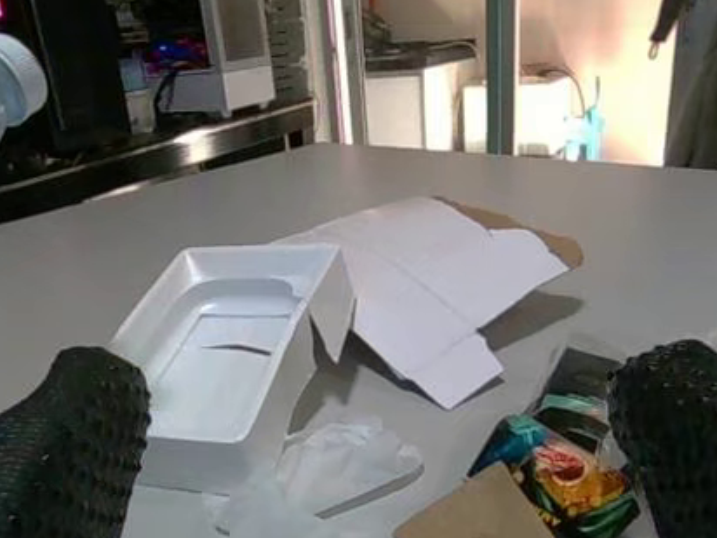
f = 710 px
Comparing the multicoloured wrapper at (x=562, y=469) and point (x=406, y=383), the smaller distance from the camera belongs to the multicoloured wrapper at (x=562, y=469).
Of point (x=16, y=502) and point (x=404, y=213), the camera is closer to point (x=16, y=502).
From where the picture was taken, point (x=441, y=437) is about three hundred five millimetres away.
Comparing how far point (x=536, y=511) and point (x=171, y=427) are from the camera, the nearer is point (x=536, y=511).
